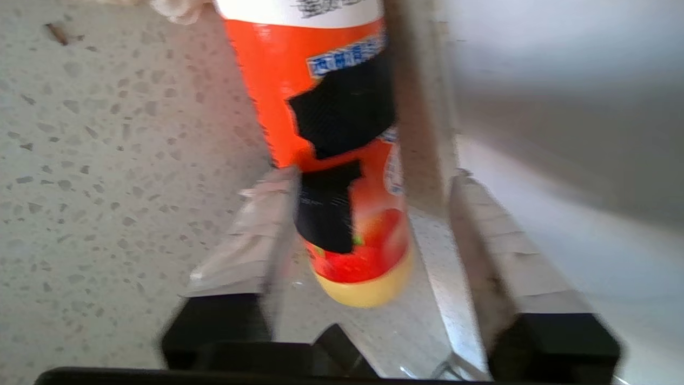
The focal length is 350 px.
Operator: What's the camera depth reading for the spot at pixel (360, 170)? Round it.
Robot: around 13 centimetres
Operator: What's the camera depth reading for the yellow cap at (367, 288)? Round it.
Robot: around 16 centimetres
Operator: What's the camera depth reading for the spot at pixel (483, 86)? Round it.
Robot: around 16 centimetres
